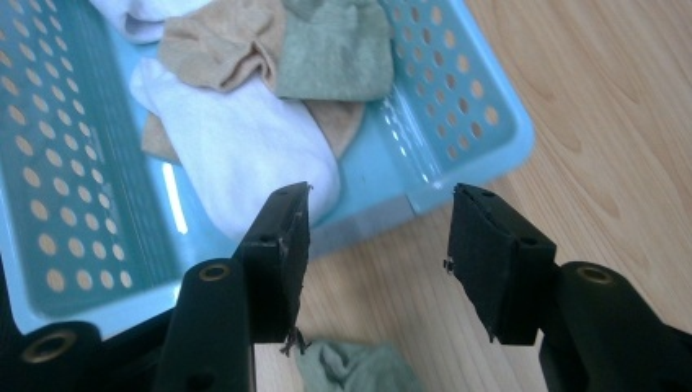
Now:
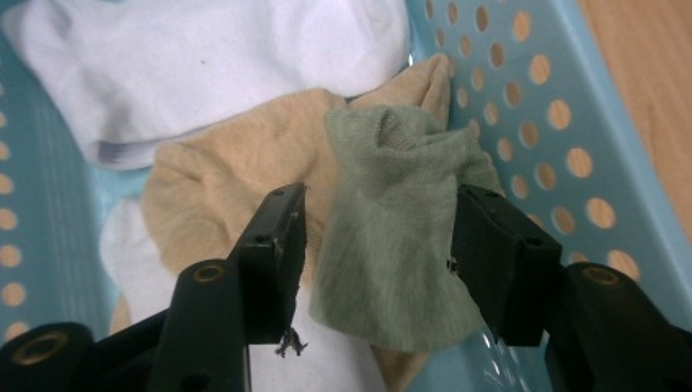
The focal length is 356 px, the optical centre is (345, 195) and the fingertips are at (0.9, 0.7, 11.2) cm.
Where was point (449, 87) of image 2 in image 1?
out of view
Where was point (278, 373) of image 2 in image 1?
[259, 135]
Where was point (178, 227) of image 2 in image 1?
[186, 58]
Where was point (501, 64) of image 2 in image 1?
out of view
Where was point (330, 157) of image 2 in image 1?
[282, 17]
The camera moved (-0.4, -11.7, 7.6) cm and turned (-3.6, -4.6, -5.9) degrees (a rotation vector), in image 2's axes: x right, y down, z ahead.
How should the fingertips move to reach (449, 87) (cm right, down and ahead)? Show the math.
Match in image 1: out of view, so can't triangulate
Estimated depth: about 15.7 cm
Right of the camera = (x - centre x) * depth / focal length = (449 - 345) * 15.7 / 356 = 4.6 cm
Down from the camera = (y - centre y) * depth / focal length = (87 - 195) * 15.7 / 356 = -4.8 cm
From the fingertips = (right, down, depth) - fingertips = (4.6, -4.8, 15.7) - (0.9, 0.7, 11.2) = (3.7, -5.5, 4.5) cm
If I closed now, would that point be between the fingertips? no
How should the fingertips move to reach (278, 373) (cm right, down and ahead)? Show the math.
Match in image 1: (259, 135)
Lens distortion: small
Without the rotation = (259, 135) rotated by (3.6, 4.6, 5.9) degrees = (295, 106)
Shift in y = 106 - 373 = -267 px
Pixels from centre = 106 - 195 = -89 px
Depth = (focal length * move down - pixels from centre * move ahead) / shift = (356 * (-11.7) - (-89) * 7.6) / (-267) = (-4165.2 - (-676.4)) / (-267) = -3488.8 / (-267) = 13.1 cm
Right of the camera = (x - centre x) * depth / focal length = (278 - 345) * 13.1 / 356 = -2.5 cm
Down from the camera = (y - centre y) * depth / focal length = (373 - 195) * 13.1 / 356 = 6.5 cm
From the fingertips = (right, down, depth) - fingertips = (-2.5, 6.5, 13.1) - (0.9, 0.7, 11.2) = (-3.4, 5.8, 1.9) cm
If I closed now, would that point be between the fingertips? no
